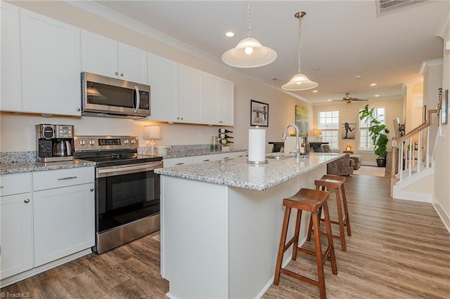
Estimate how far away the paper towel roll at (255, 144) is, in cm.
201.4
